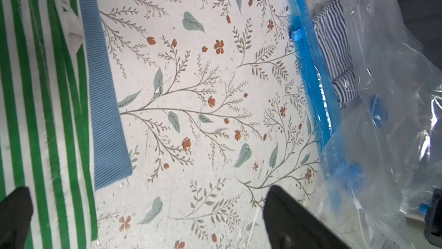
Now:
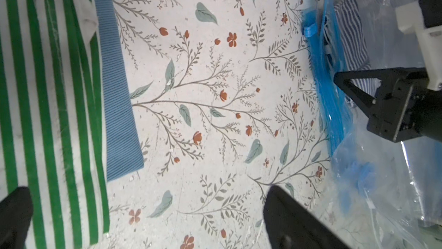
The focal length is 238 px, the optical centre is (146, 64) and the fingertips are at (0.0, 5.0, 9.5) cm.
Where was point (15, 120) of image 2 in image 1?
[3, 133]
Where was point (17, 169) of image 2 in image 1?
[5, 180]
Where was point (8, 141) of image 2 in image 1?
out of view
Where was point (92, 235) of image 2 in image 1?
[80, 244]
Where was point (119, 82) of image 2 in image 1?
[106, 92]
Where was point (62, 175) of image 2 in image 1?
[49, 184]
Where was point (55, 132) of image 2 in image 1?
[43, 143]
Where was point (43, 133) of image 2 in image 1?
[31, 144]
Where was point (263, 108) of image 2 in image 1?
[251, 113]
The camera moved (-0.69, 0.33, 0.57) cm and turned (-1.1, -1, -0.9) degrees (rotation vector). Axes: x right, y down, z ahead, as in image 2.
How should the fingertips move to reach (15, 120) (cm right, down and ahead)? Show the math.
In image 1: (3, 133)
Lens distortion: small
Without the rotation = (3, 133) rotated by (1.1, 1, 0.9) degrees = (8, 125)
Parallax in x = 8 − 15 = -7 px, too small to triangulate
Depth ≈ 12.1 cm
Right of the camera ≈ -6.6 cm
Down from the camera ≈ 2.7 cm
Offset = (right, down, depth) − fingertips = (-6.6, 2.7, 12.1) − (0.0, 5.0, 9.5) = (-6.6, -2.3, 2.6) cm
Between the fingers? no
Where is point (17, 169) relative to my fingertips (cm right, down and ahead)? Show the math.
In image 1: (5, 180)
Lens distortion: small
Without the rotation = (5, 180) rotated by (1.1, 1, 0.9) degrees = (10, 171)
Parallax in x = 10 − 17 = -7 px, too small to triangulate
Depth ≈ 12.0 cm
Right of the camera ≈ -6.5 cm
Down from the camera ≈ 5.0 cm
Offset = (right, down, depth) − fingertips = (-6.5, 5.0, 12.0) − (0.0, 5.0, 9.5) = (-6.5, 0.0, 2.5) cm
Between the fingers? no
